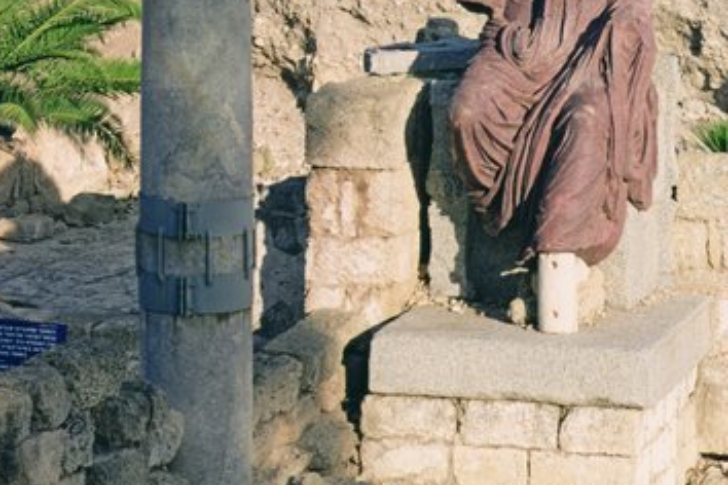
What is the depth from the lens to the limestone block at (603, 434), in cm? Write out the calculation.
Edge pixels: (559, 430), (648, 434)
True span parallel to the image plane: about 32.1 cm
Apparent span = sqrt((648 - 559)^2 + (434 - 430)^2) = 89 px
Focal length: about 2190 px
Distance from the camera = focal length * true span / apparent span = 2190 * 32.1 / 89 = 789.9 cm
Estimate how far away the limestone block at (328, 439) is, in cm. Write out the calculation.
Edge pixels: (328, 413), (328, 475)
True span parallel to the image plane: about 23.3 cm
Apparent span = 475 - 413 = 62 px
Distance from the camera = focal length * true span / apparent span = 2190 * 23.3 / 62 = 823.0 cm
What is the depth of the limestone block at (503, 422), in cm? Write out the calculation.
Edge pixels: (459, 421), (558, 427)
True span parallel to the image plane: about 36.2 cm
Apparent span = sqrt((558 - 459)^2 + (427 - 421)^2) = 99 px
Distance from the camera = focal length * true span / apparent span = 2190 * 36.2 / 99 = 800.8 cm
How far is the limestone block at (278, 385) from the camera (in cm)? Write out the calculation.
Edge pixels: (266, 353), (266, 422)
True span parallel to the image plane: about 25.0 cm
Apparent span = 422 - 353 = 69 px
Distance from the camera = focal length * true span / apparent span = 2190 * 25.0 / 69 = 793.5 cm
